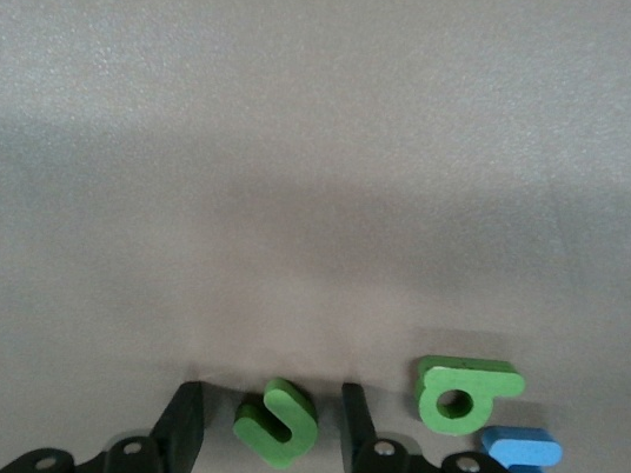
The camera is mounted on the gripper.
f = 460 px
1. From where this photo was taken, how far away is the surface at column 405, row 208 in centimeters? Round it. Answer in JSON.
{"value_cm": 14}
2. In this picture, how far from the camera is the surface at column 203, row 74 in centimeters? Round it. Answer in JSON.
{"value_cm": 13}
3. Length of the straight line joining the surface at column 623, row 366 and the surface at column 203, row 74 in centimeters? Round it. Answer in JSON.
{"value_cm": 16}
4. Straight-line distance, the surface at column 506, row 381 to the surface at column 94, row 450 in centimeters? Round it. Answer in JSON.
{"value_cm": 14}
